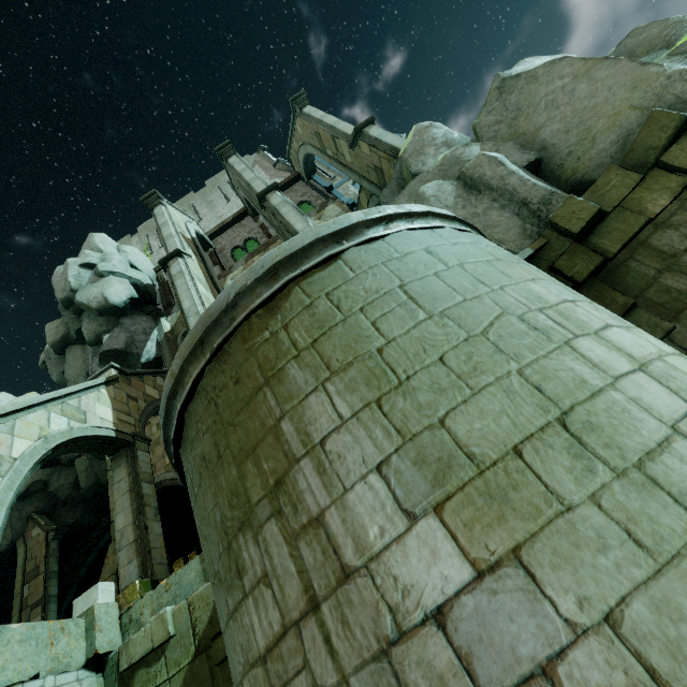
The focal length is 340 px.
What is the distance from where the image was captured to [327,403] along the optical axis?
256cm

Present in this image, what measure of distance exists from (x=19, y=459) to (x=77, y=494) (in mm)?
21897

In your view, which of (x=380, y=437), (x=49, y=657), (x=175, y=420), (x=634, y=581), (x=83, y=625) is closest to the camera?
(x=634, y=581)

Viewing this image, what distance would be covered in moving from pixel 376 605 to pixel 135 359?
18.7 meters

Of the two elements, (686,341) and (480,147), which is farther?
(480,147)

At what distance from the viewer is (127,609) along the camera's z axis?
6.62 m

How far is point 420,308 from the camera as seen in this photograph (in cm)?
279

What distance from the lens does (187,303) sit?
1062cm

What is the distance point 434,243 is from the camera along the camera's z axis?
3.50 m

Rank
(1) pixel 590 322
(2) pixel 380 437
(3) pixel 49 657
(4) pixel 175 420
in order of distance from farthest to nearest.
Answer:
(3) pixel 49 657, (4) pixel 175 420, (1) pixel 590 322, (2) pixel 380 437

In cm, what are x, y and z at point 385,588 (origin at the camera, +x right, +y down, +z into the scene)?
(23, 133, 187)

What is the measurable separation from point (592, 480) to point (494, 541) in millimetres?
616

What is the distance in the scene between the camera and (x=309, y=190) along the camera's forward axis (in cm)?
2317

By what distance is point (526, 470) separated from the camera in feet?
6.28

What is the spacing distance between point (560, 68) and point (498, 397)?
28.5ft

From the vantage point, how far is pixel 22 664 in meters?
5.09

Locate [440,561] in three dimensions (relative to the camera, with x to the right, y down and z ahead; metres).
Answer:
(0.51, 1.16, 1.82)

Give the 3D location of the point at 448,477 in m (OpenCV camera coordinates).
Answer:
(0.60, 0.77, 1.98)

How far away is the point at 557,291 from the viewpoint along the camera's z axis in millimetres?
3182

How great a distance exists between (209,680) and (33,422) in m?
6.60

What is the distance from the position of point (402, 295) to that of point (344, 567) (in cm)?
200

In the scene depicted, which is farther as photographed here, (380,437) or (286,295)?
(286,295)

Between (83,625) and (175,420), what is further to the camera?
(83,625)
